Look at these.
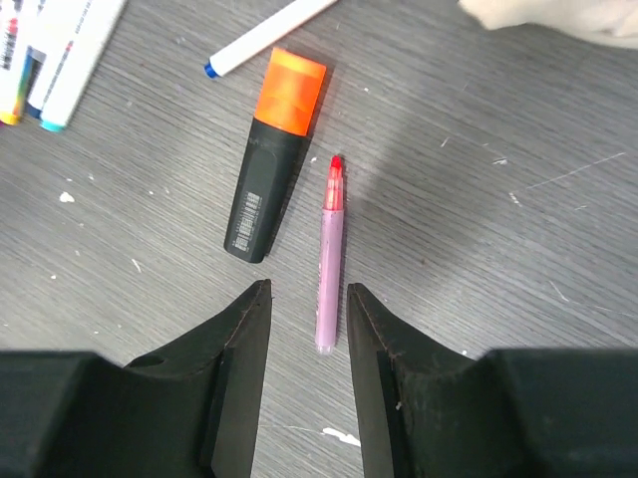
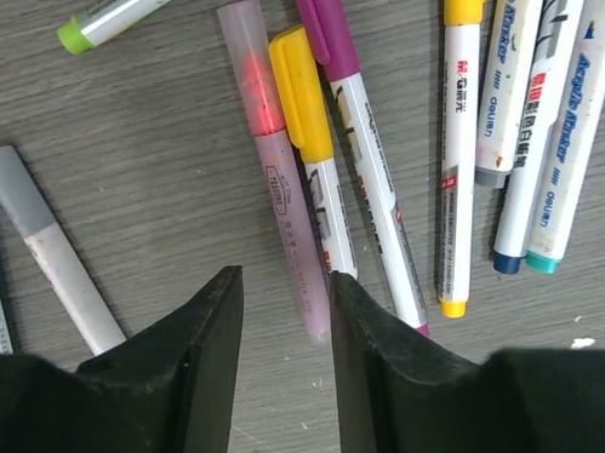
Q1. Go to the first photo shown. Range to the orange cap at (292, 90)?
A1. 17.5 centimeters

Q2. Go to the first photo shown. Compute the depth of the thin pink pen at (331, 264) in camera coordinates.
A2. 19.9 centimeters

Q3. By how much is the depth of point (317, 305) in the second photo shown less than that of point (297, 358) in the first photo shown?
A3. 6.0 centimeters

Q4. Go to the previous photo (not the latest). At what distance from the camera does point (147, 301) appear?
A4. 25.6 centimeters

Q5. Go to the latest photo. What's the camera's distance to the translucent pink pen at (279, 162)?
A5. 15.6 centimeters

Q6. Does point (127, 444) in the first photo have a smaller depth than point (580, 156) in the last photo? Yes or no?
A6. Yes

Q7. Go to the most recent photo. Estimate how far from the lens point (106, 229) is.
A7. 17.1 centimeters

